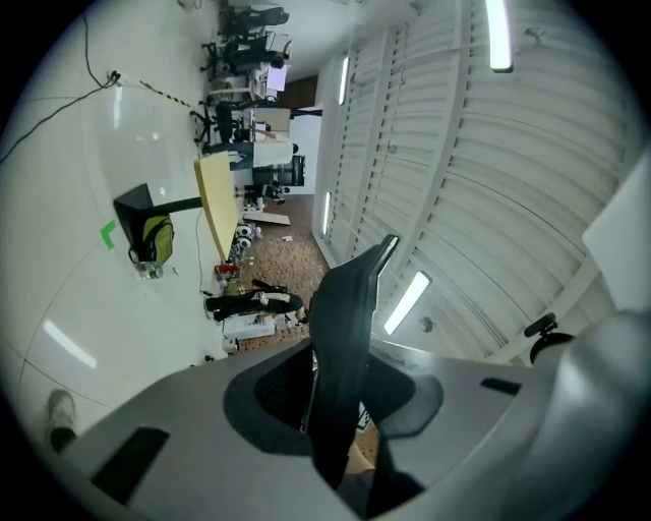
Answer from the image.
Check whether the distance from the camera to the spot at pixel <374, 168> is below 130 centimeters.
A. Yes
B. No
B
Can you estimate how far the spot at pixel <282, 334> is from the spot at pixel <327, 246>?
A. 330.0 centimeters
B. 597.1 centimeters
A
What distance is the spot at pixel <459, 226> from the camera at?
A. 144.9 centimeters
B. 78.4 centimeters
A
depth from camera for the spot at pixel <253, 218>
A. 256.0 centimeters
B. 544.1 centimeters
B
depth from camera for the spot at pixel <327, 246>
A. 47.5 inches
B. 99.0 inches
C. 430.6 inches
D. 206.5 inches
D
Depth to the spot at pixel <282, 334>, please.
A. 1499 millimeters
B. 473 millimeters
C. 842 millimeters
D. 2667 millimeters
D
